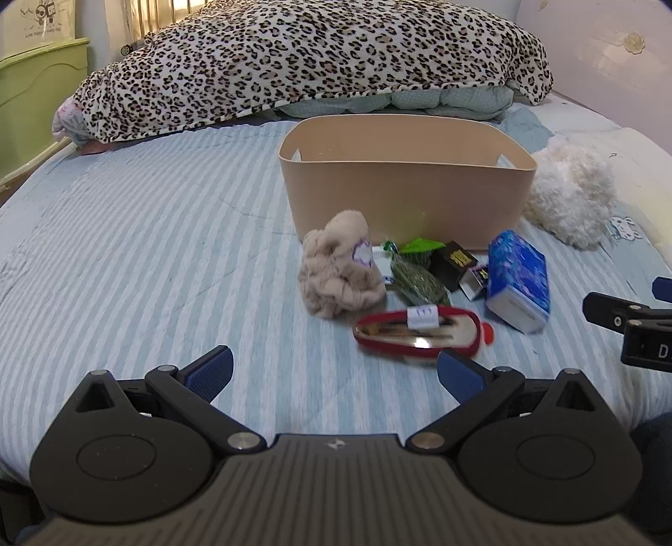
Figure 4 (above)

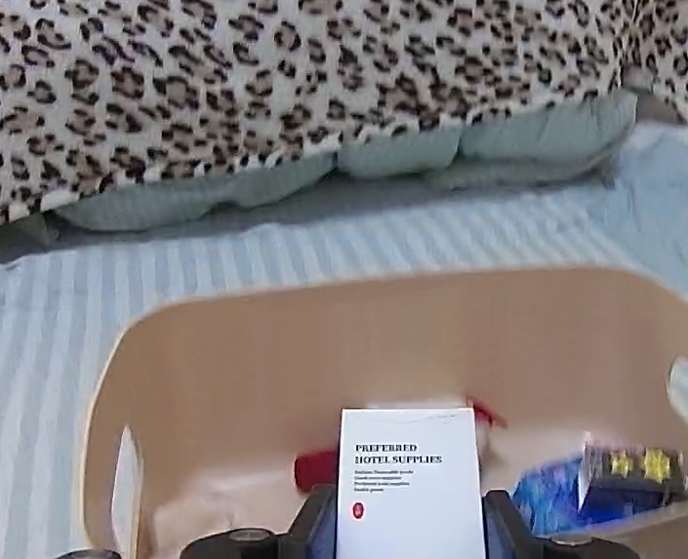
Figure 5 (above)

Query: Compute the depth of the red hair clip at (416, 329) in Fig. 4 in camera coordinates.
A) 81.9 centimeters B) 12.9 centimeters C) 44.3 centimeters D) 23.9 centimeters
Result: D)
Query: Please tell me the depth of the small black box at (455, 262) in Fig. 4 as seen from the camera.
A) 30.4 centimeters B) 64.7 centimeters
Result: A)
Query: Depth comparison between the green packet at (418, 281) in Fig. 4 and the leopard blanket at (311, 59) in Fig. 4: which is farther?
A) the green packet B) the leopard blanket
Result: B)
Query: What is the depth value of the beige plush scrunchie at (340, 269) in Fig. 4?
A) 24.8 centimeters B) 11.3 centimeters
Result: A)
